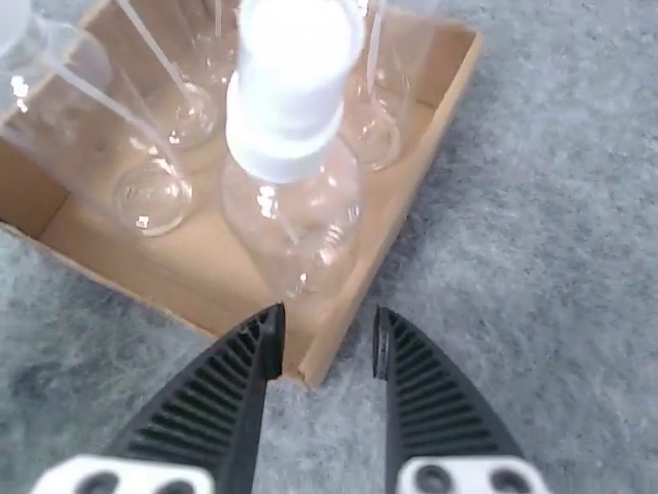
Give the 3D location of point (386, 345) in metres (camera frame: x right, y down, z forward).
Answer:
(0.011, 0.023, 0.112)

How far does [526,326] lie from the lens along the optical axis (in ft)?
0.690

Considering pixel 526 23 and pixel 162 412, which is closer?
pixel 162 412

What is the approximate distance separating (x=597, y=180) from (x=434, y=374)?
0.188m

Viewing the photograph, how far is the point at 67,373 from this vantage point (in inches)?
7.90

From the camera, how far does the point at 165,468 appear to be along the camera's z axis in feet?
0.260

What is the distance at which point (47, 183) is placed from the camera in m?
0.219

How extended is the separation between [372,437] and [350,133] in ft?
0.490

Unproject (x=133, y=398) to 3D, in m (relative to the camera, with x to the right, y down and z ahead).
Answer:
(-0.087, 0.064, 0.198)

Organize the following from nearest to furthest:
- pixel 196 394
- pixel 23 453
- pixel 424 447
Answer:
pixel 424 447 → pixel 196 394 → pixel 23 453

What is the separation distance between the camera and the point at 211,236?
0.748 feet

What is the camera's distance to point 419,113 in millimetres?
251

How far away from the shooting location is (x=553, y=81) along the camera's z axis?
26.2cm

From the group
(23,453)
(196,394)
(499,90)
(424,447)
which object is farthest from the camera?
(499,90)

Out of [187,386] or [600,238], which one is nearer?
[187,386]

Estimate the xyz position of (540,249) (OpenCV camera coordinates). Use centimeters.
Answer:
(9.7, 0.1, 22.4)

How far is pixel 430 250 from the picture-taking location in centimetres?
22.4

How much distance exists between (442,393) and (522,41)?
251 mm

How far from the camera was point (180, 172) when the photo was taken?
0.787 ft

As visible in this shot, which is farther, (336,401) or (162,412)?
(336,401)

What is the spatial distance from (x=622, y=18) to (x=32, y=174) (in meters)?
0.337

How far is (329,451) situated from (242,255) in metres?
0.097

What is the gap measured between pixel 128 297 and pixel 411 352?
0.156 metres
